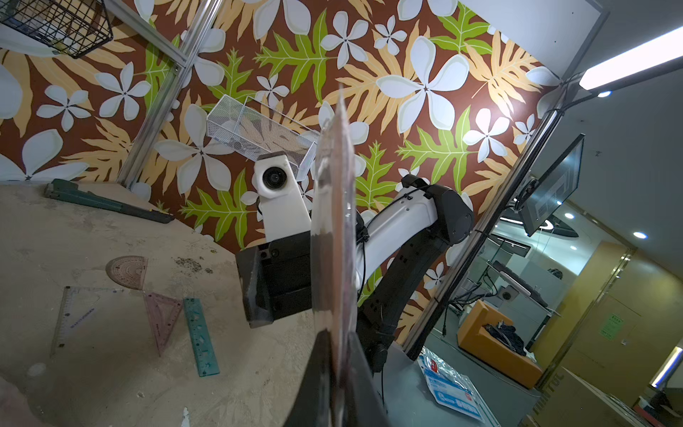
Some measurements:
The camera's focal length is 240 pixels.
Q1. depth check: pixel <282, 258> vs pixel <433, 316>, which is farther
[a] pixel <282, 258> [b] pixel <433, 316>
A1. b

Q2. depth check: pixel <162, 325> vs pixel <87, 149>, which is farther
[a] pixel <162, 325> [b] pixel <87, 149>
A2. b

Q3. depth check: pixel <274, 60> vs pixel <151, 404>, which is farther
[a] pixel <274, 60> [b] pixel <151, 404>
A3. a

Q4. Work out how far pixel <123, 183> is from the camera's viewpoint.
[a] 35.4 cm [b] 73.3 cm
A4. b

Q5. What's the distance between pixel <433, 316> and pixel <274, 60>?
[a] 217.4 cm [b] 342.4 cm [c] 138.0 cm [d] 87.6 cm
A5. d

